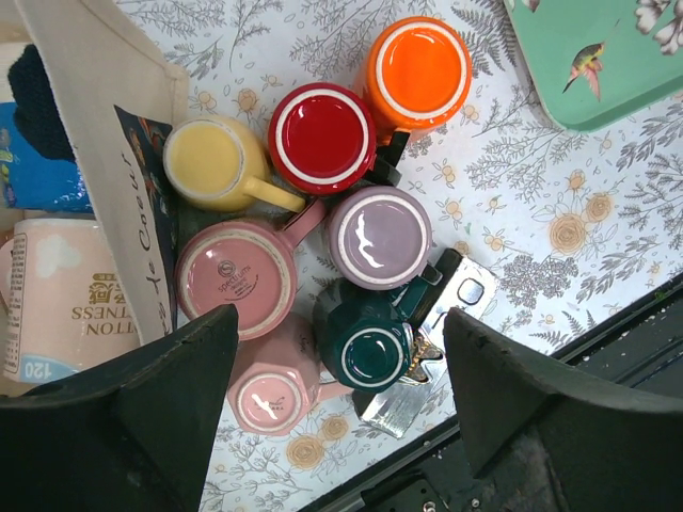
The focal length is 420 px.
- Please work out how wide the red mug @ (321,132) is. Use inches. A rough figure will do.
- ~3 in
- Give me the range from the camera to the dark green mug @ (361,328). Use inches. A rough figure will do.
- ~12 in
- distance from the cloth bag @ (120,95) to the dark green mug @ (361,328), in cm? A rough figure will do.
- ~22 cm
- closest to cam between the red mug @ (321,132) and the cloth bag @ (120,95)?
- the cloth bag
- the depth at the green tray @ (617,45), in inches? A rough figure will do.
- ~16 in
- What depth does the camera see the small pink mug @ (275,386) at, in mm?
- ~309 mm
